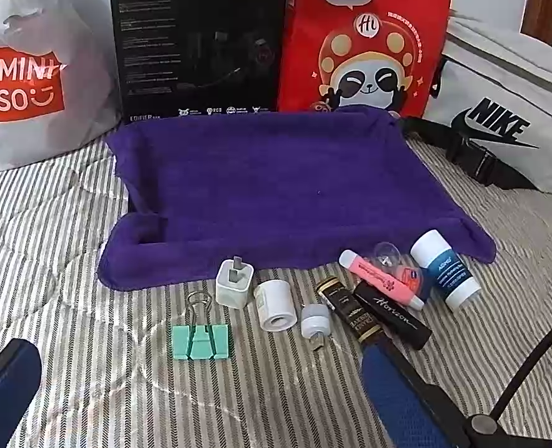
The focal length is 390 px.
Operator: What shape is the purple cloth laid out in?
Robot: The purple cloth is laid out in a roughly rectangular shape.
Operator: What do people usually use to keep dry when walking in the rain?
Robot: An umbrella or raincoat
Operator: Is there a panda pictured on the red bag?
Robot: Yes, the red bag has a cartoon panda on it.
Operator: Estimate the depth separation of the pink tube at pixel (381,277) relative to the green binder clip at pixel (199,339). Roughly is fine. Tell me briefly.
Robot: 0.05 metres.
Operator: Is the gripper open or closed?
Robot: The gripper is open.
Operator: Checking: how far is the white Nike pouch at pixel (514,105) from my camera right now? Roughly is fine. Answer in a sentence.
Robot: That's 0.46 metres.
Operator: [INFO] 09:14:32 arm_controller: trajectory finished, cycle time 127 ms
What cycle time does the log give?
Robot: The log gives a cycle time of 127 ms.
